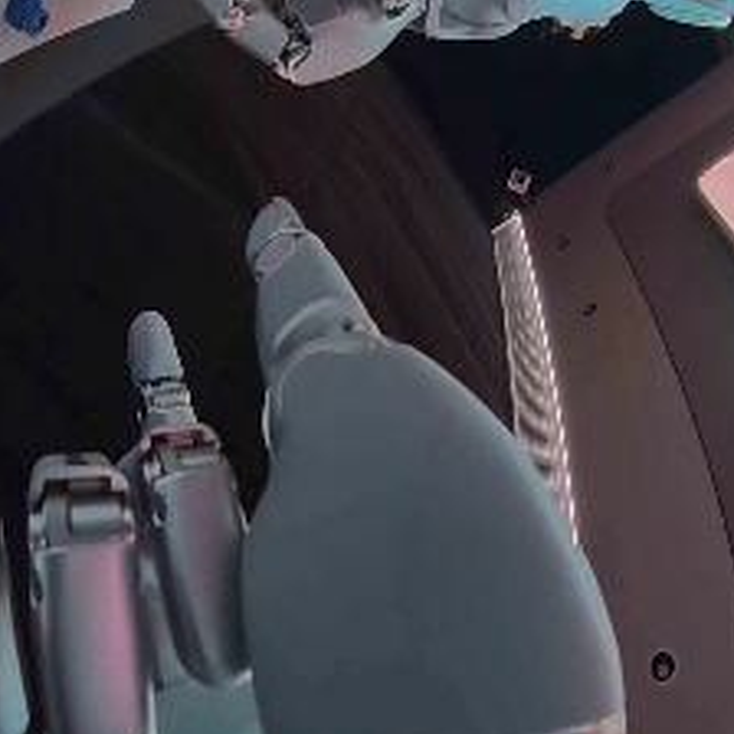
Which lies at a shorter distance from the camera: the point at column 519, row 224 or the point at column 584, row 234?
=> The point at column 584, row 234
how far apart the point at column 519, row 224 and the point at column 624, row 319
Answer in metres.
=> Approximately 1.22m
What's the range from the camera to the point at column 506, row 63 in metres?
=> Approximately 2.48m
